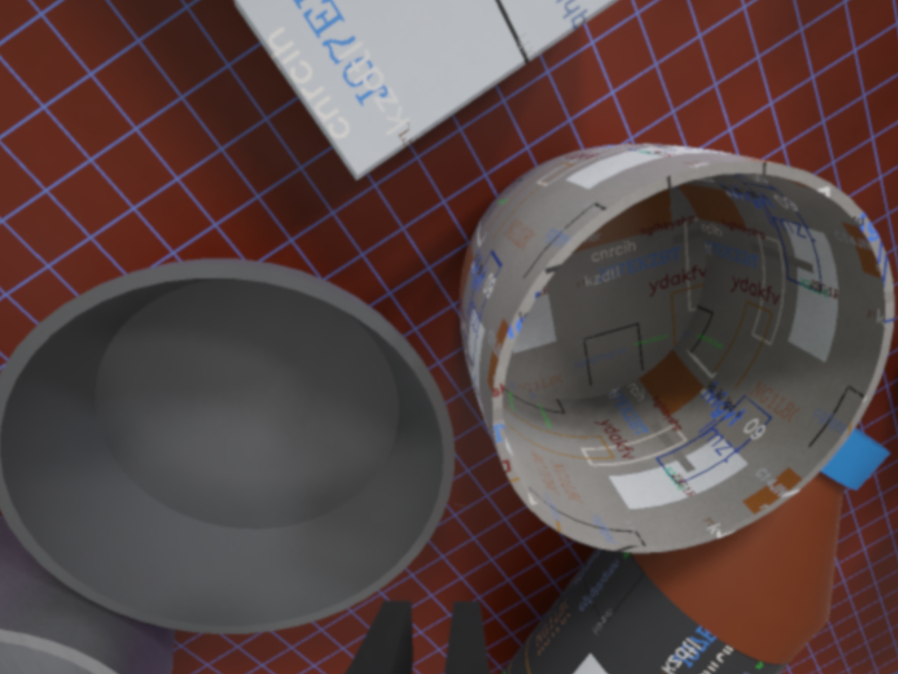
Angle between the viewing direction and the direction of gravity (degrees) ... 24
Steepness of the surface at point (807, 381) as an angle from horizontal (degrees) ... 89
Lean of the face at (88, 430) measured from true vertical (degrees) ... 24
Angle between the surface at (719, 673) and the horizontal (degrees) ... 15
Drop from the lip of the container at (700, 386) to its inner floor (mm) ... 59
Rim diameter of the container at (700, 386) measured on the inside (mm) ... 77
